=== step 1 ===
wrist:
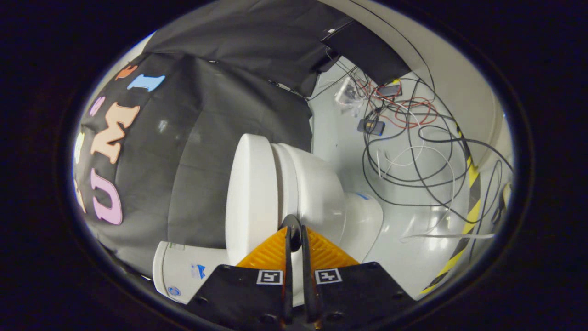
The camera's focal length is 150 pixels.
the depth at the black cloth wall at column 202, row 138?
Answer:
59.8 centimeters.
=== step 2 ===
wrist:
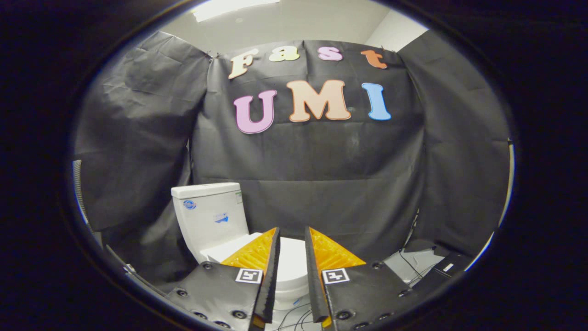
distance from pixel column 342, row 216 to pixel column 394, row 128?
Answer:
My estimate is 65.6 centimeters.
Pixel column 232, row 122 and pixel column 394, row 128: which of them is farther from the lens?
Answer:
I'd go with pixel column 232, row 122.
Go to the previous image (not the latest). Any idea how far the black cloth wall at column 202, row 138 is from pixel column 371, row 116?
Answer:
My estimate is 73.5 centimeters.
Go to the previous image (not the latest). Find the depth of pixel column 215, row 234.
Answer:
56.3 centimeters, roughly.
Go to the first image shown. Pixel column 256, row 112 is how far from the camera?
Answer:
Its depth is about 74.1 centimeters.
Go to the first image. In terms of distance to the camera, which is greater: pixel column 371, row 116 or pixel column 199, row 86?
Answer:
It's pixel column 199, row 86.
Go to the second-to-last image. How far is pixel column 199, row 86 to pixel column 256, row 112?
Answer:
The distance is about 41.2 centimeters.
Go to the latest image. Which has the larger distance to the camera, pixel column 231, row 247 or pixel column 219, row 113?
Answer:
That would be pixel column 219, row 113.
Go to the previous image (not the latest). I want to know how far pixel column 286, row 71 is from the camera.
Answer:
About 73.3 centimeters from the camera.
